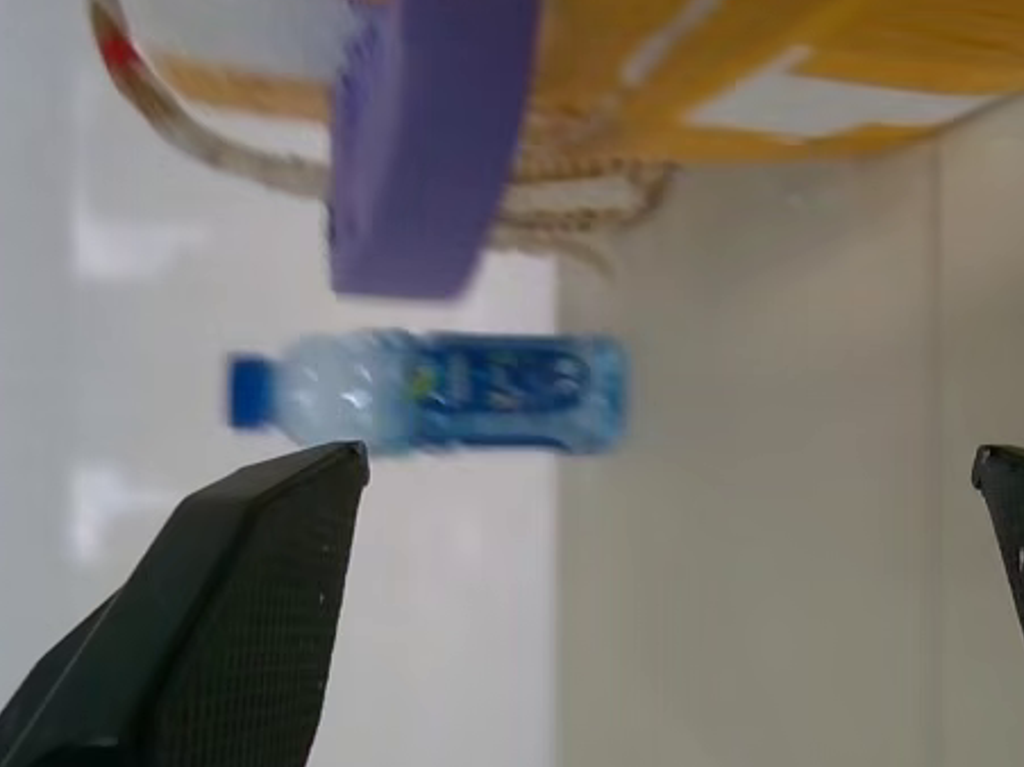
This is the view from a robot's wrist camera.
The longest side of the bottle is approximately 20 cm.
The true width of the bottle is 6 cm.
